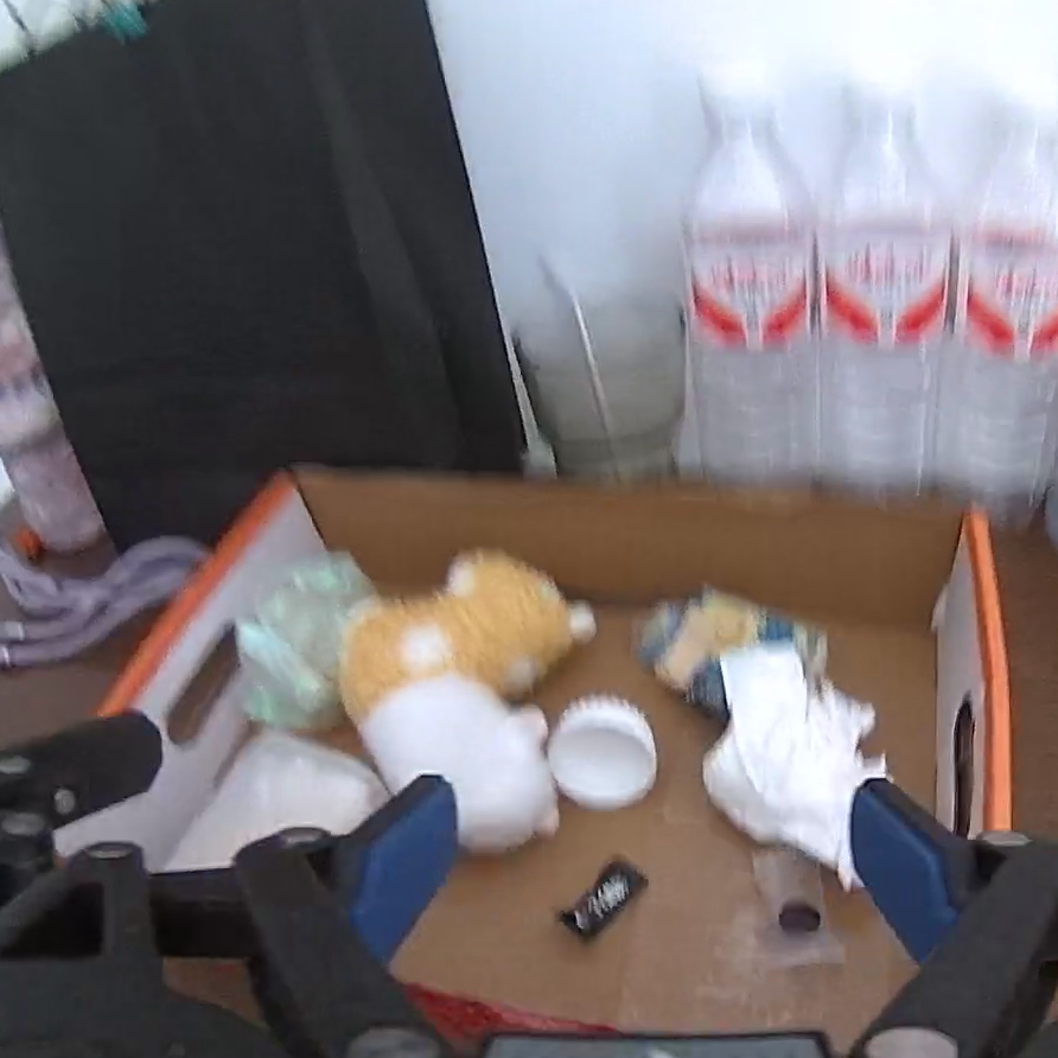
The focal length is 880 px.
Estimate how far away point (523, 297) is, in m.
0.459
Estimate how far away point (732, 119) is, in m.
0.342
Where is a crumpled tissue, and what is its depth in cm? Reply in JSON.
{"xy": [785, 751], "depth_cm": 30.4}
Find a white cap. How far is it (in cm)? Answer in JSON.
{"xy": [604, 751], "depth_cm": 32.7}
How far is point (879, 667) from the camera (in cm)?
37.3
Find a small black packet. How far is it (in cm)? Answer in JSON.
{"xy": [604, 899], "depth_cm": 29.8}
